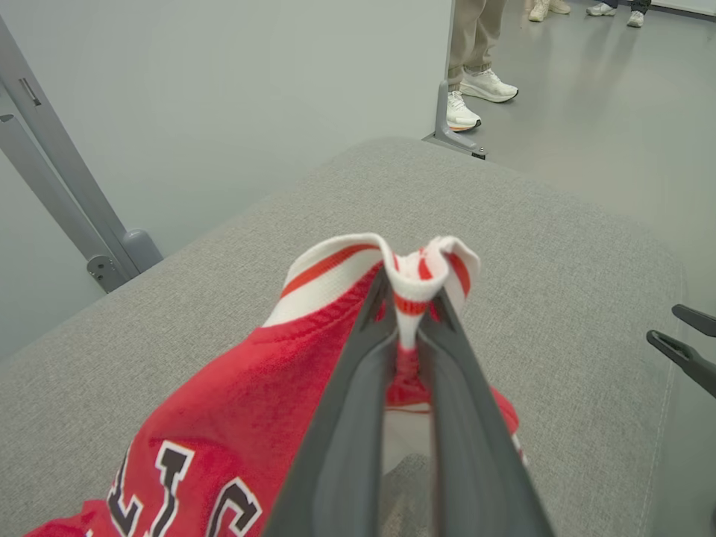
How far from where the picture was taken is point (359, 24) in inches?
31.79

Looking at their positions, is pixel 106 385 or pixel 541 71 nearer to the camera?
pixel 106 385

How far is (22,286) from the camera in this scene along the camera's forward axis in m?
0.553

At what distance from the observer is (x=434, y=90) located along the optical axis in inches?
45.07

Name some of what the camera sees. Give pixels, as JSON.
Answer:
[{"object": "red garment", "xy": [241, 417]}]

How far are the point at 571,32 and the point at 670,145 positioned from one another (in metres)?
1.567

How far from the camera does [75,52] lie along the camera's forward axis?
48.5 centimetres

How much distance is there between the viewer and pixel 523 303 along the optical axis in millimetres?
344

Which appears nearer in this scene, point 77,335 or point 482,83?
point 77,335

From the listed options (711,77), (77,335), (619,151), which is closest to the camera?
(77,335)

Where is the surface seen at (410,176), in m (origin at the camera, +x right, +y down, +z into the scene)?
(0.075, -0.132, 0.512)

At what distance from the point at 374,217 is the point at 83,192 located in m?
0.456

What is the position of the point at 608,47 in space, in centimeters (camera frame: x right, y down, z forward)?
(159.5, -141.3, 210.1)

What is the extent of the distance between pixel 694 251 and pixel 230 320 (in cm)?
123.9

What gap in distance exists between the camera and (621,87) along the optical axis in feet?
5.553

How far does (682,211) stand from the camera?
41.61 inches

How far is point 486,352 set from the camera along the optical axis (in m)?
0.308

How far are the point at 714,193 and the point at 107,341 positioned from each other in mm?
1659
